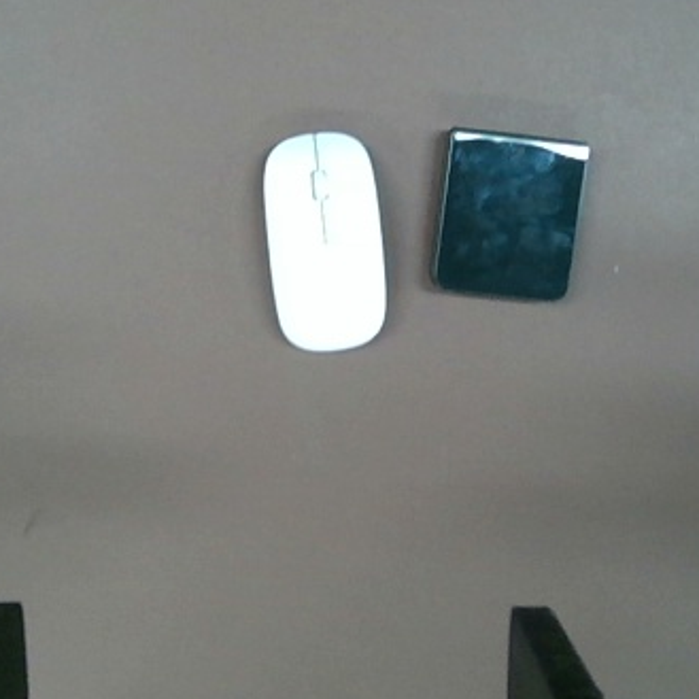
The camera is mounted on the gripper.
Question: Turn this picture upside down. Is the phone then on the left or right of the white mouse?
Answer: left

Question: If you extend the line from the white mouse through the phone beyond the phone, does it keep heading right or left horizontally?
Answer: right

